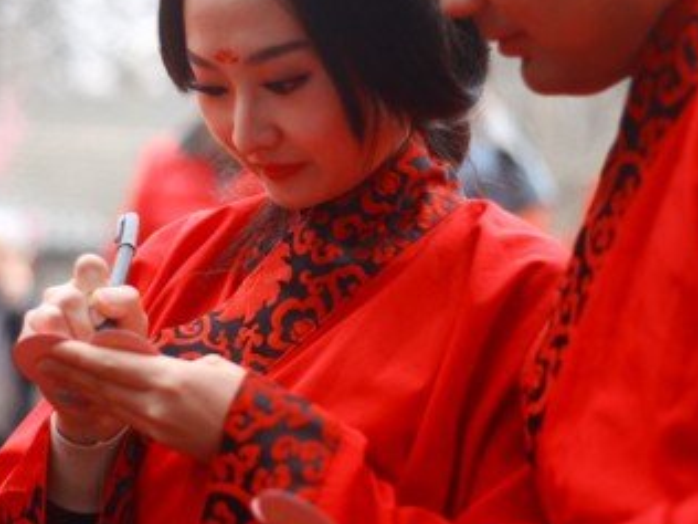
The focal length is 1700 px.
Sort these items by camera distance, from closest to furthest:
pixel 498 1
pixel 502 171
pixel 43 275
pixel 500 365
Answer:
pixel 498 1 → pixel 500 365 → pixel 502 171 → pixel 43 275

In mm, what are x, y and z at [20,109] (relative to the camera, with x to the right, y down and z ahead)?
(-5404, -2509, 27701)

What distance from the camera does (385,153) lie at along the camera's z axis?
2088mm

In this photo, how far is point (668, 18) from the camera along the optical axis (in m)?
1.63

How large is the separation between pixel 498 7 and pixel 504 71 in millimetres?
11606

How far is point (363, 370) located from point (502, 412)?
0.17 metres

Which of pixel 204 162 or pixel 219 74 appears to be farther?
pixel 204 162

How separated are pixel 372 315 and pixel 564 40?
1.60 feet

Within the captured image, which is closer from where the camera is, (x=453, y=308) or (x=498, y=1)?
(x=498, y=1)

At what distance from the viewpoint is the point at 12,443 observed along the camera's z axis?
223 cm

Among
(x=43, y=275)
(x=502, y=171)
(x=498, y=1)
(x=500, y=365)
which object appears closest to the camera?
(x=498, y=1)

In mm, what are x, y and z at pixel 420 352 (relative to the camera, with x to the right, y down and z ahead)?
(81, 103, 1936)

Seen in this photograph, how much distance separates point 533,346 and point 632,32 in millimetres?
384

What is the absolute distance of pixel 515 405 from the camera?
187 centimetres

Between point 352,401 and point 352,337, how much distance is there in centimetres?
9

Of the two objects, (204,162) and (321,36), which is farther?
(204,162)

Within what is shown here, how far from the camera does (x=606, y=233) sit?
1690 mm

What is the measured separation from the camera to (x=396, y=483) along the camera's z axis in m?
1.87

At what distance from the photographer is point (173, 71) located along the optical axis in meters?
2.17

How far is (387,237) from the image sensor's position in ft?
6.81

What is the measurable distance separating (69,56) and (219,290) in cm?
2492

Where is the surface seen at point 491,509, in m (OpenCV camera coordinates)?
(0.15, 0.25, 1.76)

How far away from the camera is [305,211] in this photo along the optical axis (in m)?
2.13
